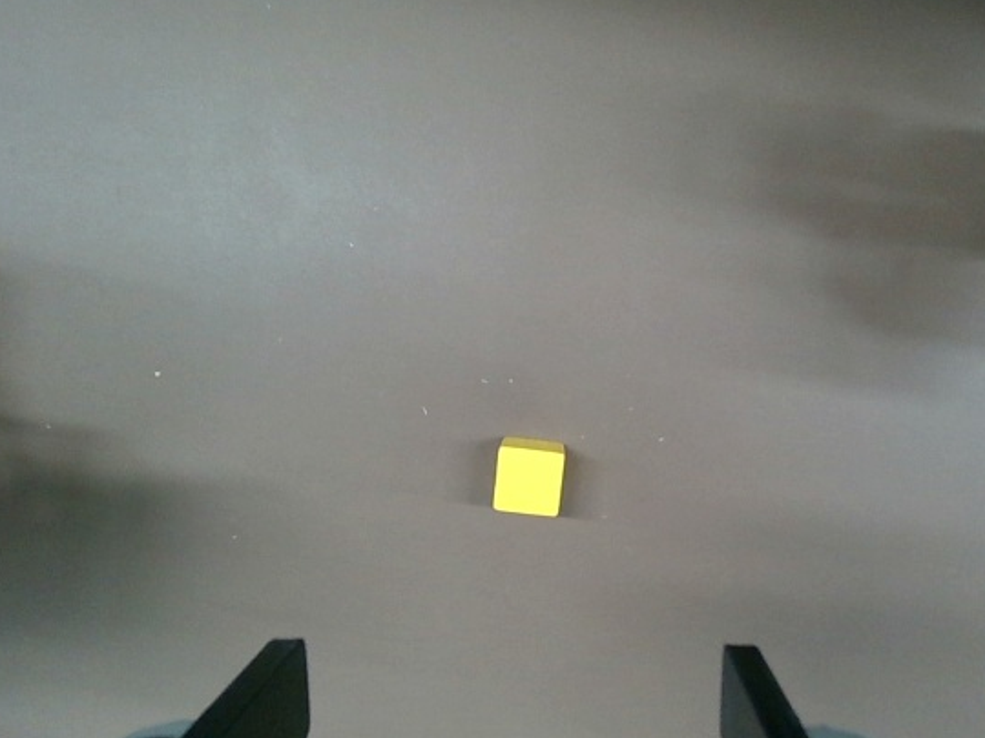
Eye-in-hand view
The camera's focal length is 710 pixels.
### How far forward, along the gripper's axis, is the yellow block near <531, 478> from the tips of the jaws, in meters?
0.349 m

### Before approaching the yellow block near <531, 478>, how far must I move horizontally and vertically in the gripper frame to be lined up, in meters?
0.012 m left, 0.034 m down

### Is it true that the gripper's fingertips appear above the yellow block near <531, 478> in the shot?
no

